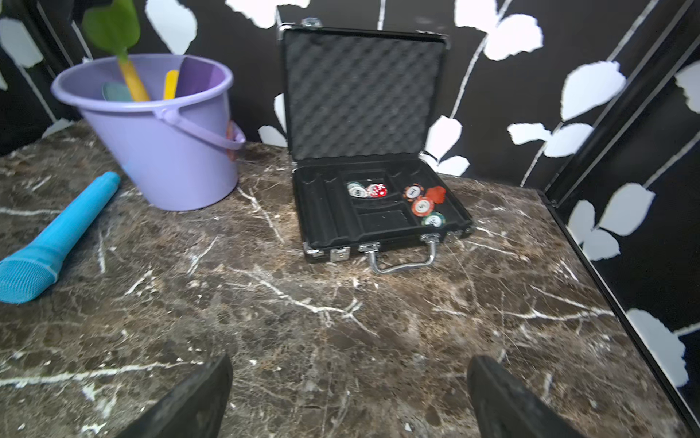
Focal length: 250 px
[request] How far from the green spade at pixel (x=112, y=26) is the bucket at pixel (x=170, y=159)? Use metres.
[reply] Best guess: 0.154 metres.
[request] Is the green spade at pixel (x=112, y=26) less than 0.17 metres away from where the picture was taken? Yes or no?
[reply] No
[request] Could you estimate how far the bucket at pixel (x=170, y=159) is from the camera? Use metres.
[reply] I'd estimate 0.344 metres.
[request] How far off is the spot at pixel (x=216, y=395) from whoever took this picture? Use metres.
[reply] I'd say 0.085 metres.
